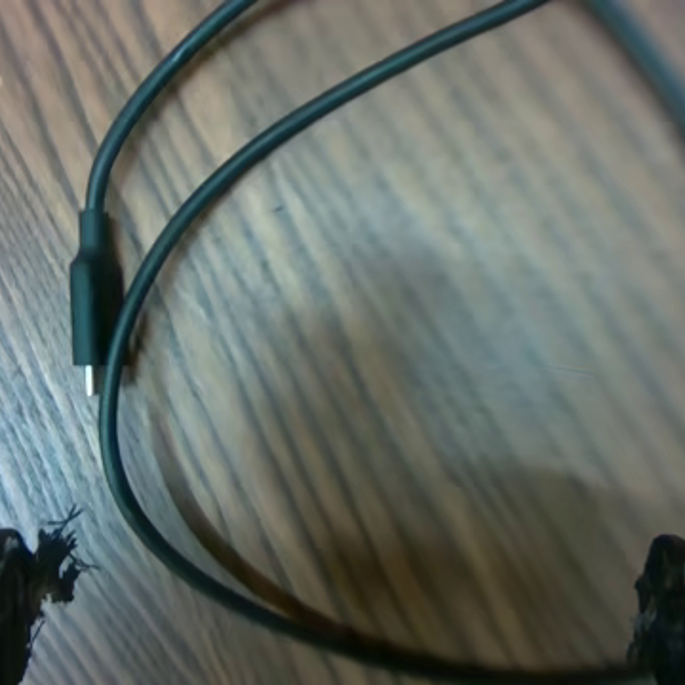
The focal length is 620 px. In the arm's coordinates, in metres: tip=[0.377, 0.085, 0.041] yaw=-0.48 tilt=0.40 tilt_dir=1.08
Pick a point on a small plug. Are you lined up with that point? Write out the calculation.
Small plug: pixel (96, 282)
Where the gripper would land: (346, 483)
Gap right in the image ~ -0.057 m
Gap up in the image ~ 0.046 m
Image right, in the arm's axes = (cos(yaw), sin(yaw)) = (cos(-0.48), sin(-0.48)) = (0.887, -0.462)
Image up, in the arm's axes = (-sin(yaw), cos(yaw)) = (0.462, 0.887)
Move = gap right * image right + gap up * image up = -0.057 * (0.887, -0.462) + 0.046 * (0.462, 0.887) = (-0.029, 0.067) m
New position = tip + move = (0.377, 0.085) + (-0.029, 0.067) = (0.348, 0.152) m
Length of the move = sqrt((-0.029)**2 + 0.067**2) = 0.073 m
Lined up (within 0.02 m)? 0.073 >= 0.02, so no
